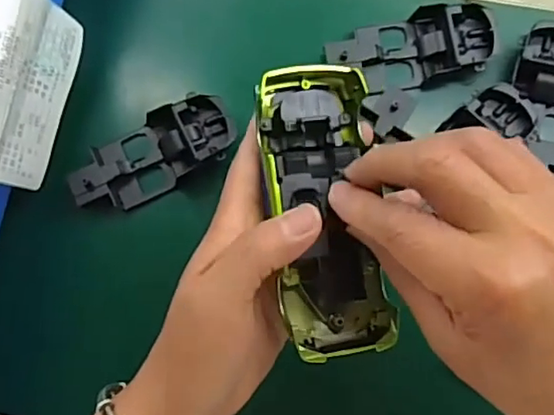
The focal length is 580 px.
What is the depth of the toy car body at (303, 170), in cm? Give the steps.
Edge pixels: (305, 66), (344, 355)
Actual size: about 13.6 cm
Apparent size = sqrt((344 - 305)^2 + (355 - 66)^2) = 292 px
Depth = focal length * actual size / apparent size = 580 * 13.6 / 292 = 27.0 cm
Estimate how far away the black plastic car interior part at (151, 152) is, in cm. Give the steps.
Edge pixels: (75, 201), (225, 113)
Actual size: about 10.4 cm
Apparent size = sqrt((225 - 75)^2 + (201 - 113)^2) = 174 px
Depth = focal length * actual size / apparent size = 580 * 10.4 / 174 = 34.7 cm
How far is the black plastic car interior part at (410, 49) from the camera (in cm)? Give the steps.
Edge pixels: (327, 62), (491, 17)
Actual size: about 10.5 cm
Apparent size = sqrt((491 - 327)^2 + (62 - 17)^2) = 170 px
Depth = focal length * actual size / apparent size = 580 * 10.5 / 170 = 35.8 cm
